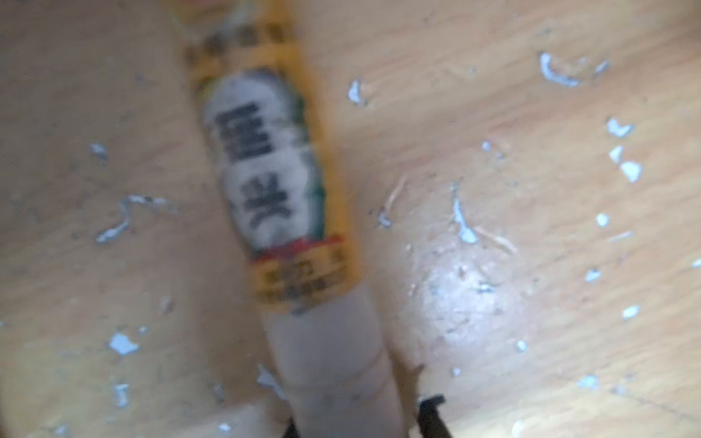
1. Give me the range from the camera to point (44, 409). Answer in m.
Approximately 0.094 m.
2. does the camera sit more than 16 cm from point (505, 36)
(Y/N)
N.
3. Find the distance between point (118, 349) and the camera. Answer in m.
Approximately 0.092 m.
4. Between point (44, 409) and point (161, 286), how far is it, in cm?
Approximately 4.4 cm.
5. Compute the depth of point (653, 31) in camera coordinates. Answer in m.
Approximately 0.082 m.
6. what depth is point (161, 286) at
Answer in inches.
Approximately 3.5 in.
